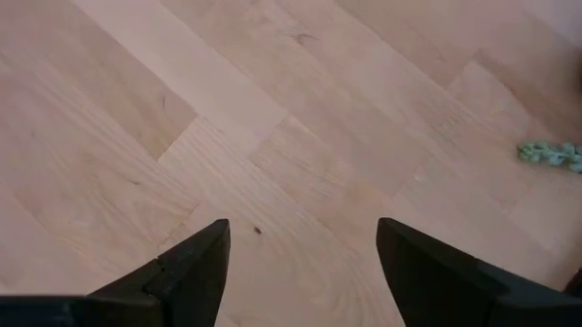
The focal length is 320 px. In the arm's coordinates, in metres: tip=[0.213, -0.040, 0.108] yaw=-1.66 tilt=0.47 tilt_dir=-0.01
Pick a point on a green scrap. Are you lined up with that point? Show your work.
Green scrap: at (549, 154)
Where the gripper would land: (293, 221)
Offset right in the picture ≈ 0.187 m
Offset up in the picture ≈ 0.049 m
Picture right, in the arm's axes = (cos(yaw), sin(yaw)) = (cos(-1.66), sin(-1.66)) = (-0.089, -0.996)
Picture up, in the arm's axes = (-sin(yaw), cos(yaw)) = (0.996, -0.089)
Move = offset right × picture right + offset up × picture up = 0.187 × (-0.089, -0.996) + 0.049 × (0.996, -0.089) = (0.032, -0.191) m
Target = tip + move = (0.213, -0.040) + (0.032, -0.191) = (0.245, -0.231) m
Distance to move = √(0.032² + (-0.191)²) = 0.194 m
Lined up (within 0.02 m)? 0.194 ≥ 0.02, so no
